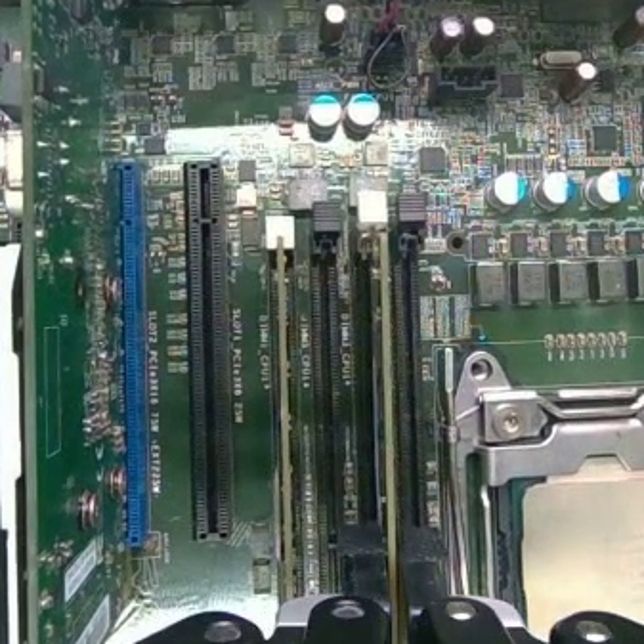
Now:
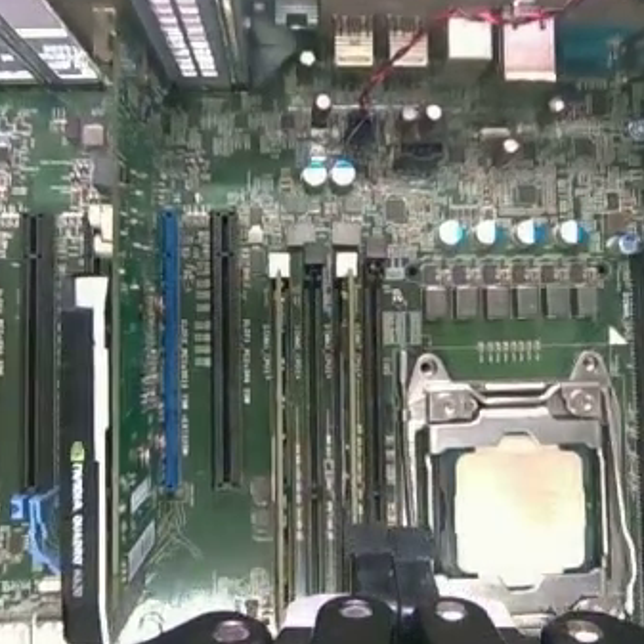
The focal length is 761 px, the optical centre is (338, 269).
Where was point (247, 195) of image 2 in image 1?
[235, 144]
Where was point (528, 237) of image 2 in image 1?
[611, 194]
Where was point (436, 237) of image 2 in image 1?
[489, 196]
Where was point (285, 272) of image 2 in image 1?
[288, 242]
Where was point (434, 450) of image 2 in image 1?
[493, 480]
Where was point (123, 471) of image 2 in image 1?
[46, 541]
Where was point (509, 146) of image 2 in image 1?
[584, 71]
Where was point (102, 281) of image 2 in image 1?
[12, 251]
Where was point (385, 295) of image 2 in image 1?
[421, 273]
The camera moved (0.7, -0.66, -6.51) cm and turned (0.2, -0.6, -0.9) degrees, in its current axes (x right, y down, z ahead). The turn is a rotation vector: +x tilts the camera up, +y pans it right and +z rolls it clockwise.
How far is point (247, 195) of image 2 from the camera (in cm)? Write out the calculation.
In image 1: (235, 144)
Lens distortion: small
Corrected for the turn = (235, 144) rotated by (-0.2, 0.6, 0.9) degrees = (245, 145)
Parallax in y = 145 − 195 = -50 px
Pixels from centre = 145 − 269 = -124 px
Depth = (focal length × move down − pixels from centre × move ahead) / parallax = (761 × (-0.66) − (-124) × (-6.51)) / (-50) = (-502.26 − 807.24) / (-50) = -1309.5 / (-50) = 26.2 cm
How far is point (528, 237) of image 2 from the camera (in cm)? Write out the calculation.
In image 1: (611, 194)
Lens distortion: small
Corrected for the turn = (611, 194) rotated by (-0.2, 0.6, 0.9) degrees = (621, 201)
Parallax in x = 621 − 528 = 93 px
Pixels from centre = 621 − 338 = 283 px
Depth = (focal length × move right − pixels from centre × move ahead) / parallax = (761 × 0.7 − 283 × (-6.51)) / 93 = (532.7 − (-1842.33)) / 93 = 2375.03 / 93 = 25.5 cm
